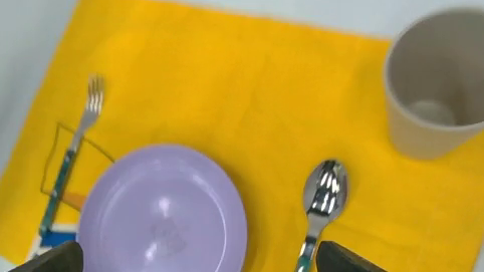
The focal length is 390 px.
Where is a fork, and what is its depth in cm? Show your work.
Location: (95, 83)
Edges: (50, 225), (101, 77)
Span in the image = sqrt((101 - 50)^2 + (225 - 77)^2) = 157 px
Physical span: about 20.3 cm
Distance from the camera = focal length * physical span / span in the image = 390 * 20.3 / 157 = 50.4 cm
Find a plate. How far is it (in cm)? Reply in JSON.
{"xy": [163, 231], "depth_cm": 43.8}
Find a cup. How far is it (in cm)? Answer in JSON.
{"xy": [457, 68], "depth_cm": 31.7}
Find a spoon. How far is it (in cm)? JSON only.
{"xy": [325, 187], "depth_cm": 37.2}
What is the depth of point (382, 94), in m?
0.391
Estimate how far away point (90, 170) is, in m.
0.493
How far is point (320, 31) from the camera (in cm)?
42.5
